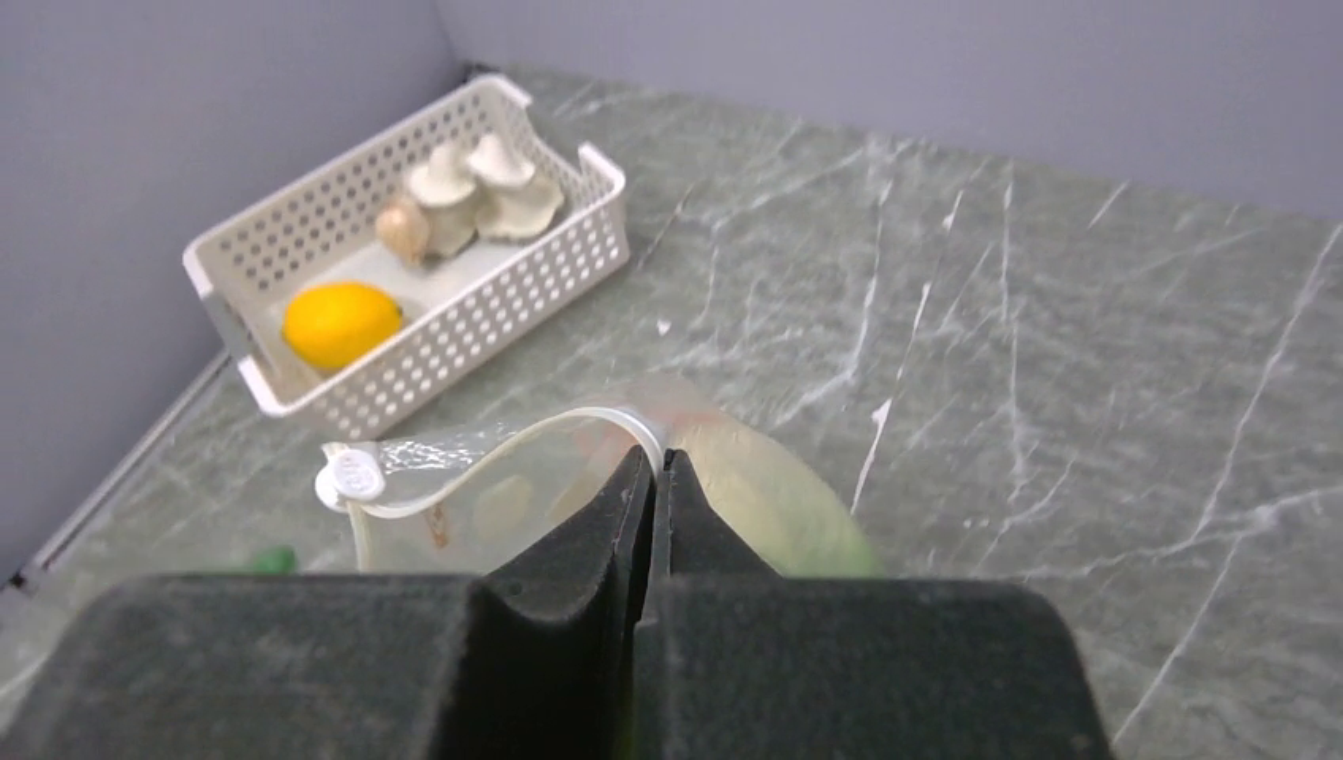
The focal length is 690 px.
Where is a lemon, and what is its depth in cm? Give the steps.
Pixel: (342, 315)
Opposite edges: (293, 348), (382, 292)
Apparent size = √((382 − 293)² + (348 − 292)²) = 105 px
Real size ≈ 7.6 cm
Distance from the camera = focal length × real size ÷ apparent size = 690 × 7.6 ÷ 105 = 49.9 cm
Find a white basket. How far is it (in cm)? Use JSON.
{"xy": [295, 244], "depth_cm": 58.0}
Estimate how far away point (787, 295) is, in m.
0.543
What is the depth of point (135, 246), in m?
0.533
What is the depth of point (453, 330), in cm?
49.1
